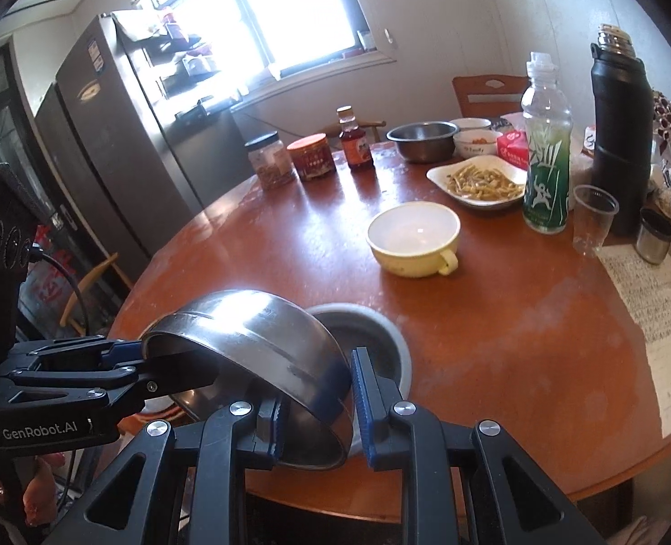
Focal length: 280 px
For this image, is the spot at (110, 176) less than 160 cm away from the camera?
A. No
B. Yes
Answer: B
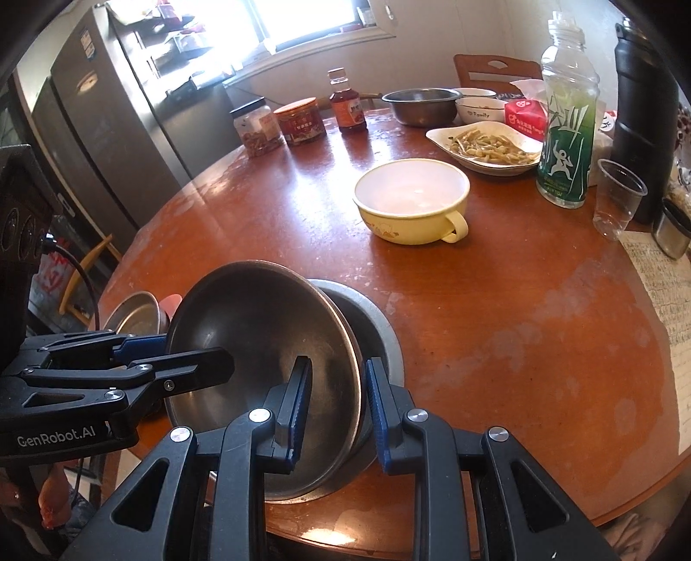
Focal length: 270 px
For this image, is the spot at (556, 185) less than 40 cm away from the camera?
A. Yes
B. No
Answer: A
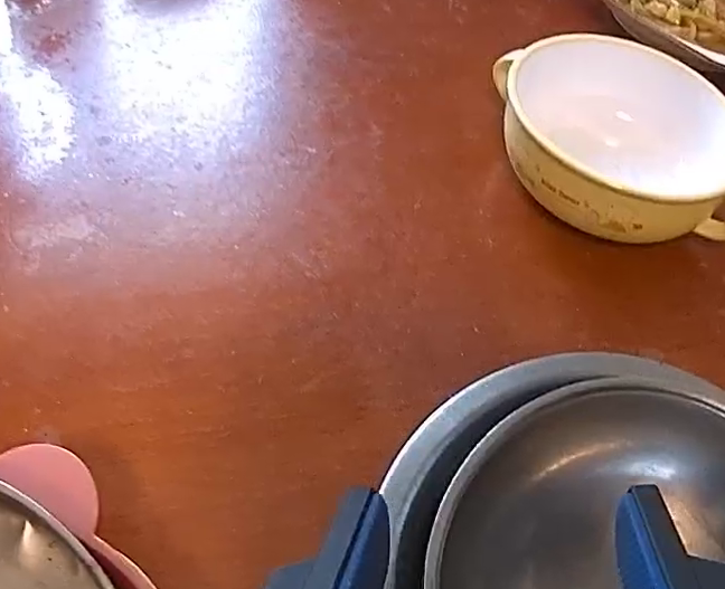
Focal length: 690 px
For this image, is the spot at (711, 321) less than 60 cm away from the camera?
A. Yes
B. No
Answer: A
